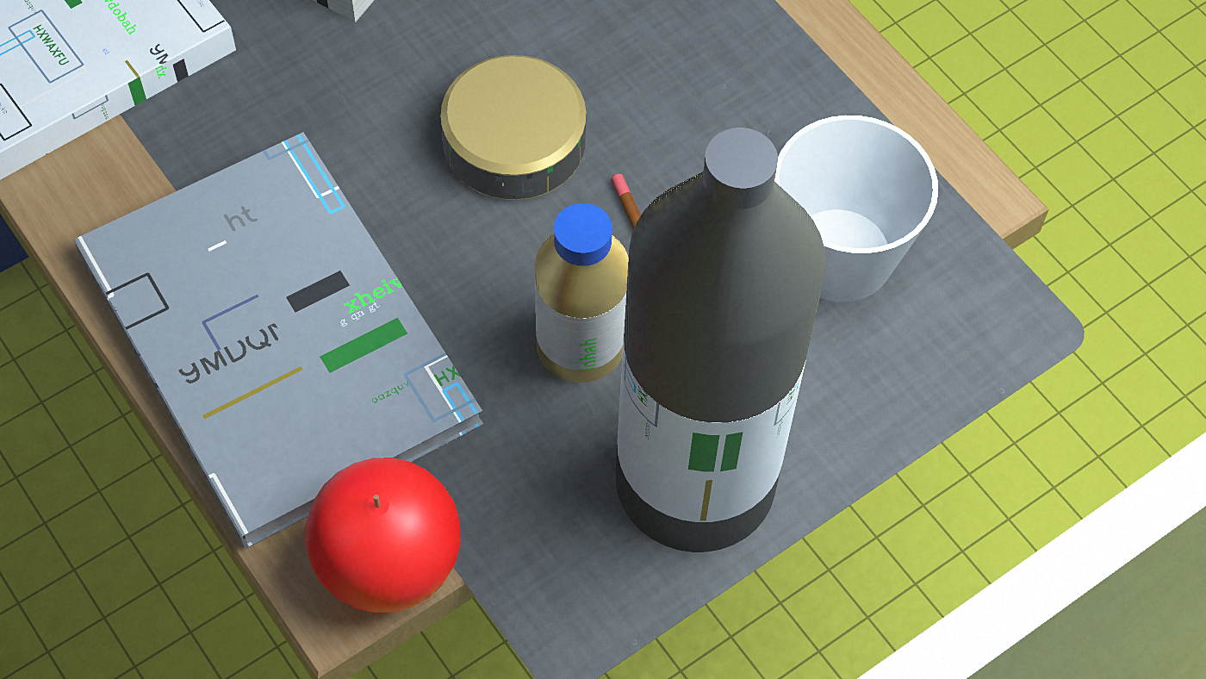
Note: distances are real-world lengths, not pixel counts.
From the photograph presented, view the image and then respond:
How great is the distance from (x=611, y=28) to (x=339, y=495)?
382 mm

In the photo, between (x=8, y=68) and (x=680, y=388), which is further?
(x=8, y=68)

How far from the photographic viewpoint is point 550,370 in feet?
3.706

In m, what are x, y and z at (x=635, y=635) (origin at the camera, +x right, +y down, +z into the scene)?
(0.017, 0.155, 1.058)

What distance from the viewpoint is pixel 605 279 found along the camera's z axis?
3.443 ft

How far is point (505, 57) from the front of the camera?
1.194 metres

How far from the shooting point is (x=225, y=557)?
6.019 feet

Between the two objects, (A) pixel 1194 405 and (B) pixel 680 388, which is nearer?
(B) pixel 680 388

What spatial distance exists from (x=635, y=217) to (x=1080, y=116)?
104.5 cm

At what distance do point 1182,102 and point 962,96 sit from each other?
22.9 cm

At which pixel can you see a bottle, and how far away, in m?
(581, 295), 1.051 m

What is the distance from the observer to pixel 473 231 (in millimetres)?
1176

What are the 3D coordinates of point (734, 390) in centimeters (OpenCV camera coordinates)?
(6.0, 2.3, 91.8)

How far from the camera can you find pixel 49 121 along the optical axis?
1178mm

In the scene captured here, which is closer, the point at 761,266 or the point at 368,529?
the point at 761,266

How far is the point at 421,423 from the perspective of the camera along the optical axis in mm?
1096

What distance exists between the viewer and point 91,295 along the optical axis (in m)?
1.151

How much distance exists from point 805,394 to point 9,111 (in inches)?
19.34
